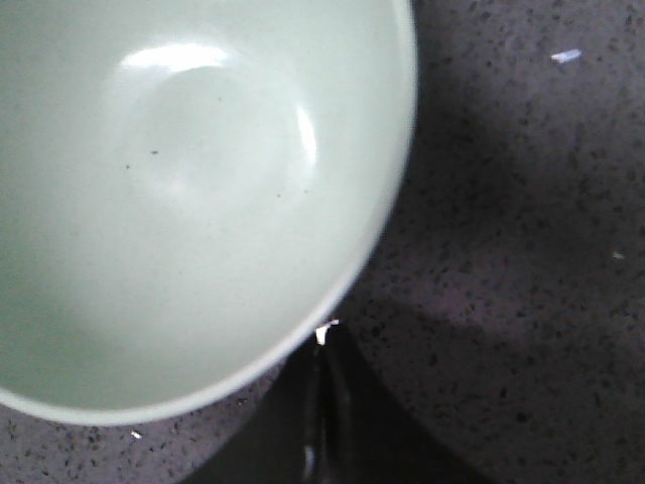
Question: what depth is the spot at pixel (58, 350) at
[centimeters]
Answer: 11.6cm

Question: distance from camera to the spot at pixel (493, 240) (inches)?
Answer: 5.5in

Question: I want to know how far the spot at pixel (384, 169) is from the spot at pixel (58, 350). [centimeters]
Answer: 8.6cm

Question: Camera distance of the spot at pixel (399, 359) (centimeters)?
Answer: 14.1cm

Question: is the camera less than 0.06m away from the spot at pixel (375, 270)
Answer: No

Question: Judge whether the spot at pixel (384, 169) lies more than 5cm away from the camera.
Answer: Yes

